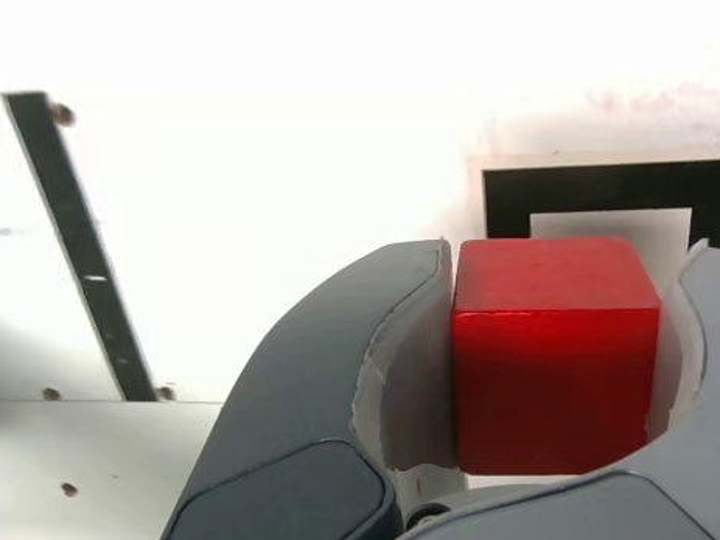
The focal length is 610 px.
[INFO] length estimate for the black strip at pixel (28, 108): 0.148 meters
[INFO] farther target (the red cube, the black strip at pixel (28, 108)): The black strip
[INFO] distance from the black strip at pixel (28, 108) to the red cube at pixel (577, 378): 0.250 meters
